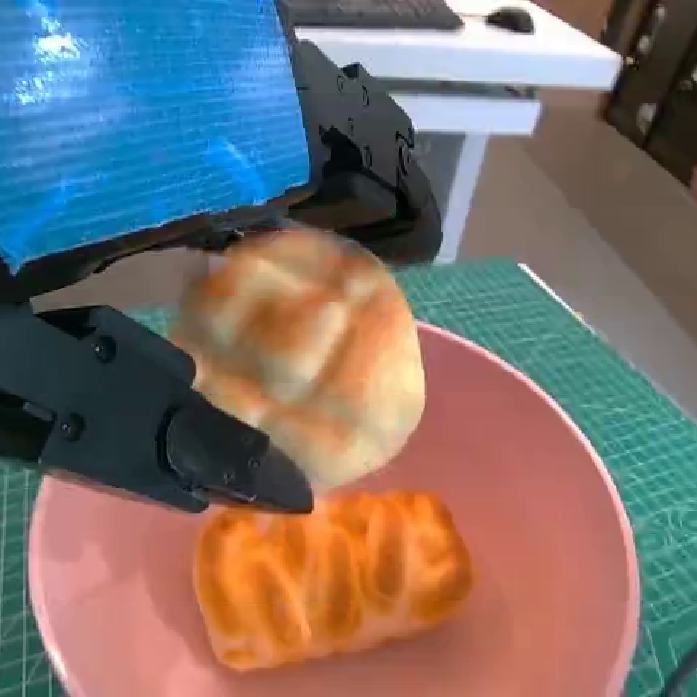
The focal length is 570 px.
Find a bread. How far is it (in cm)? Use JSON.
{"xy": [365, 572], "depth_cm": 21.1}
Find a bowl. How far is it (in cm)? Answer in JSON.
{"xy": [546, 628], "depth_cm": 19.8}
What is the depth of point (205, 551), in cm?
21.1
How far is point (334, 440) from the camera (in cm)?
13.1
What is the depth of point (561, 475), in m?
0.225
